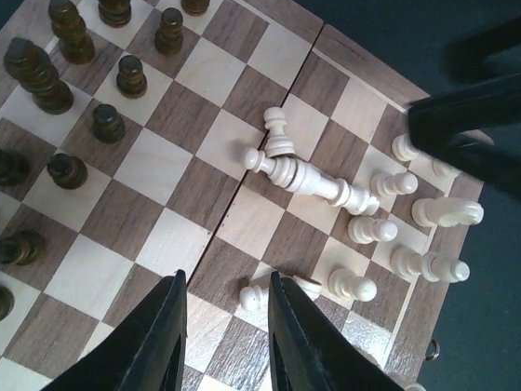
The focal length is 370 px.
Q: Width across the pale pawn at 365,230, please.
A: 1.2 cm.
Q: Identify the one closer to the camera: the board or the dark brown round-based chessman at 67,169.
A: The dark brown round-based chessman.
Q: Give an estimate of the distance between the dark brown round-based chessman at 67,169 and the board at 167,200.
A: 5.2 cm.
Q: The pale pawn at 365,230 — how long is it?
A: 2.7 cm.
